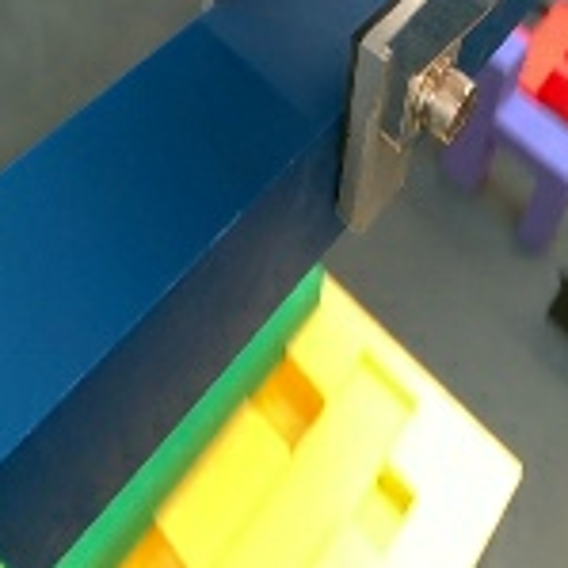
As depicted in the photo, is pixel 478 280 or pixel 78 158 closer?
pixel 78 158

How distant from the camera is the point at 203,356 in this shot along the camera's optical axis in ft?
0.44

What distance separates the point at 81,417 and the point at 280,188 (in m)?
0.05

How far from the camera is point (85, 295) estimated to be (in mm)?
107

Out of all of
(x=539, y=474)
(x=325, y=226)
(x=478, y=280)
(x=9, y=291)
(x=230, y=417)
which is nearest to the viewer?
(x=9, y=291)

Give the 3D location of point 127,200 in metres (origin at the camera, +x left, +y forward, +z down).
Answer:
(0.031, 0.118, -0.013)

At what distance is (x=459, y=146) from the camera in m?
0.47

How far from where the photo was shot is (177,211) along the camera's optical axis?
0.387 feet

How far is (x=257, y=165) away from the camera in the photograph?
0.410 feet

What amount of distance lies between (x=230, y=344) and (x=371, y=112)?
0.174 ft

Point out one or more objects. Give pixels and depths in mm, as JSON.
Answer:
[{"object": "green bar", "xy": [139, 505], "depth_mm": 291}, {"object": "yellow board", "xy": [417, 501], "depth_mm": 322}]

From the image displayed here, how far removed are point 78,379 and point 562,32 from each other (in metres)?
0.53

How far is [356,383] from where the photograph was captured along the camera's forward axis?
1.174ft

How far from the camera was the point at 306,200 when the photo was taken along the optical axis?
0.461 feet

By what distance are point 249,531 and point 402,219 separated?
0.754 ft

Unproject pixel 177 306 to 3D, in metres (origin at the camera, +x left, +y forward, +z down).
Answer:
(0.021, 0.115, 0.003)

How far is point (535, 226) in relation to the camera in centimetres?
44.6

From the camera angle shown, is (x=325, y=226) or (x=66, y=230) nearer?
(x=66, y=230)
